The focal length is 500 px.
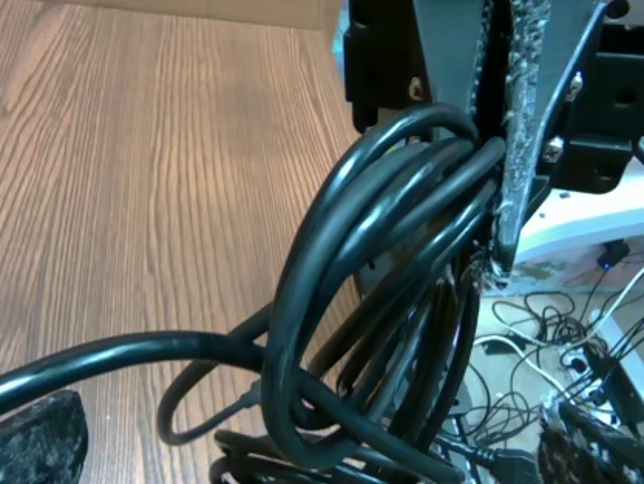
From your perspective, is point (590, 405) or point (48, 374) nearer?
point (48, 374)

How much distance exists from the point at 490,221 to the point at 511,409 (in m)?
1.416

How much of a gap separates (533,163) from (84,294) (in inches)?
16.74

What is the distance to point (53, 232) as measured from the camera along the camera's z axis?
47.8cm

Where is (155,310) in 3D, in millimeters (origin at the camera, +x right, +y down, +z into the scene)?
(-149, 61, 448)

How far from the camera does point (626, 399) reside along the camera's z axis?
4.848 ft

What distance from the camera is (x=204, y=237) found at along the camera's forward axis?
51.2 centimetres

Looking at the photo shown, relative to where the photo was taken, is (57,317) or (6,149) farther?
(6,149)

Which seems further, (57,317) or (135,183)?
(135,183)

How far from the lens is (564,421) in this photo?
8.8 cm

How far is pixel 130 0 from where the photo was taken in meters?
0.742

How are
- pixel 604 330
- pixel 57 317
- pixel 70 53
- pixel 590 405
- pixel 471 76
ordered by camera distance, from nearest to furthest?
pixel 471 76, pixel 57 317, pixel 70 53, pixel 590 405, pixel 604 330

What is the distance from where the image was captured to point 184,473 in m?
0.368

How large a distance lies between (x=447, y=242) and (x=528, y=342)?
159.9 cm

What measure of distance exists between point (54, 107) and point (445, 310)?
609 mm

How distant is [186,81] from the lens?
0.670 metres

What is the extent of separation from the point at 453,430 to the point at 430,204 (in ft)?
1.217

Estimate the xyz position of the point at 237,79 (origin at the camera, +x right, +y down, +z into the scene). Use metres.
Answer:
(-0.118, -0.225, 0.696)

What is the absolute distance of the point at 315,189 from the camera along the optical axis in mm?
591

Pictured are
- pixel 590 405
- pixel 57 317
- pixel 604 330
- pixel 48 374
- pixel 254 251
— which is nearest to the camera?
pixel 48 374

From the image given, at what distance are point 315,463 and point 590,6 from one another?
127 mm

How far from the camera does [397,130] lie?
0.087 metres

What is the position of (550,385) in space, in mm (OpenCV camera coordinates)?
(668, 420, 1460)
